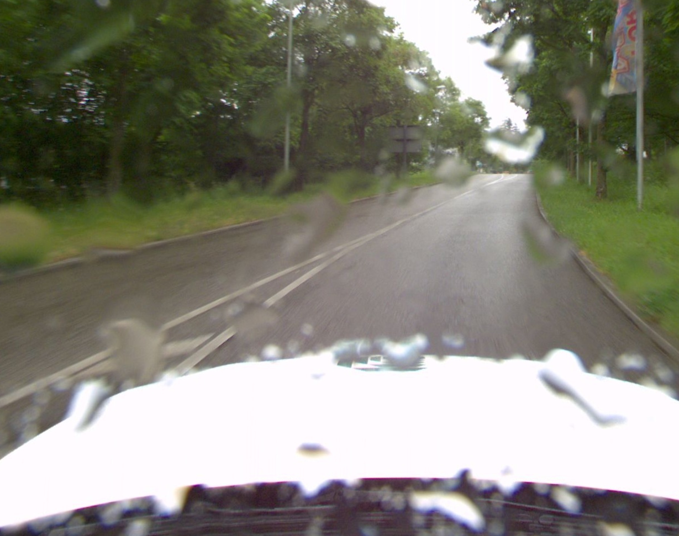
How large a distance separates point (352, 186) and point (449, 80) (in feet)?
127

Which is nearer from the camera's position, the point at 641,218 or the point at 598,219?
the point at 641,218

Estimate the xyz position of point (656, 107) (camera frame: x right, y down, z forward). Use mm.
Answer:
(14440, -7062, 22589)

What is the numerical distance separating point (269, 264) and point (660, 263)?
5116 millimetres

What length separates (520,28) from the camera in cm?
1450

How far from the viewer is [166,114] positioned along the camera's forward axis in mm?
18996

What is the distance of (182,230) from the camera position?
11399mm

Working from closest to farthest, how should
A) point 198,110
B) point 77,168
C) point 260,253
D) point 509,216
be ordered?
point 260,253 → point 509,216 → point 198,110 → point 77,168

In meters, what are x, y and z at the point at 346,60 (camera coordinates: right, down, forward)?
(0.35, -9.58, 23.96)

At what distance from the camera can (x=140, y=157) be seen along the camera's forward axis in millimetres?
27783

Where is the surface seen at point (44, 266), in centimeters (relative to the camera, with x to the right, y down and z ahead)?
(-418, -8, 811)

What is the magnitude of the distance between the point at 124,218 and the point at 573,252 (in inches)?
362

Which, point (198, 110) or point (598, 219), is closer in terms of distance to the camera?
point (598, 219)

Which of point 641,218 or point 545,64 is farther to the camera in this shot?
point 545,64

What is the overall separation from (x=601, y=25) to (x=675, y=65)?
2964 millimetres

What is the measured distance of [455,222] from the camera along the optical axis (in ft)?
43.2

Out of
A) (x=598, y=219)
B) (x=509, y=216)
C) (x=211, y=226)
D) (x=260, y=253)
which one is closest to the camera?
(x=260, y=253)

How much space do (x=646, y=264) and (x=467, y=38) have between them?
41.6ft

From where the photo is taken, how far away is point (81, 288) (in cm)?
670

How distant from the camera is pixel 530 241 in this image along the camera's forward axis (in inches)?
372

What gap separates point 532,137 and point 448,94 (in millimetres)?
17133

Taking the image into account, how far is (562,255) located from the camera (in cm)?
809

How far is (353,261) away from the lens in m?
8.13
